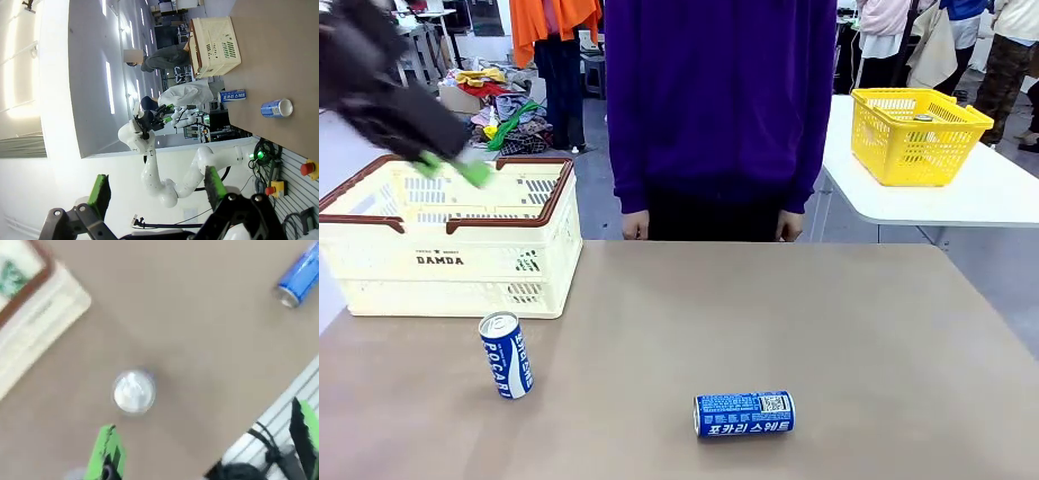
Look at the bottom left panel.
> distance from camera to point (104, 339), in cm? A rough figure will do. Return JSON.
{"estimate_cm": 50}
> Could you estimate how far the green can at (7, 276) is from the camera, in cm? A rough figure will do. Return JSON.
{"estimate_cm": 45}
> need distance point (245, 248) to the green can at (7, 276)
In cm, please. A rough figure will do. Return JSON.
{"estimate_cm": 41}
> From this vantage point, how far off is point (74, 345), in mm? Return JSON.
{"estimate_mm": 504}
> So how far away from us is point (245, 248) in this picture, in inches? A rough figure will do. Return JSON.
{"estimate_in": 20}
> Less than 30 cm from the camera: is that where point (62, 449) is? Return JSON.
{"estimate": false}
